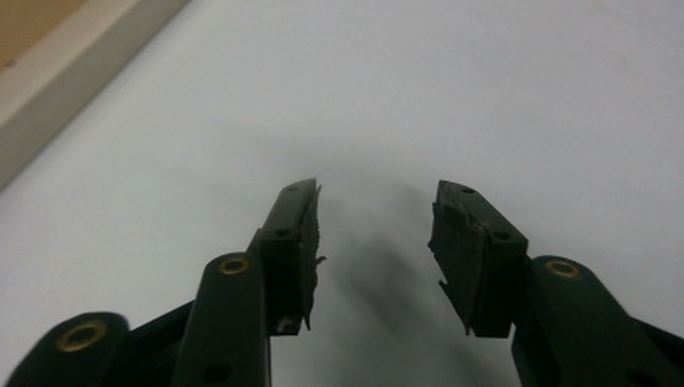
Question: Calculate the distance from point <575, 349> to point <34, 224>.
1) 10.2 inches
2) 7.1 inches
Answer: 2)

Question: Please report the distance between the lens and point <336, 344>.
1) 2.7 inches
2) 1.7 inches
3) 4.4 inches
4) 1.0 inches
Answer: 3)

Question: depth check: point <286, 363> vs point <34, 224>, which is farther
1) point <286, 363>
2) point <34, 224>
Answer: 2)

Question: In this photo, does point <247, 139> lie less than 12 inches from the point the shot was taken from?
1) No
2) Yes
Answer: 2)

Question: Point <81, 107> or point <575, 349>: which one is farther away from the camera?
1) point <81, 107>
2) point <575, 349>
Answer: 1)

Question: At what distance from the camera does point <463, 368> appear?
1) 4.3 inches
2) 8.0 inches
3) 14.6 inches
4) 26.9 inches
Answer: 1)

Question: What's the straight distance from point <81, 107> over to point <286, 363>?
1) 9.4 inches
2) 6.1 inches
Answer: 2)

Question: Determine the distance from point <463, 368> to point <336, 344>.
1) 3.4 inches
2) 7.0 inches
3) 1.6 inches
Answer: 3)

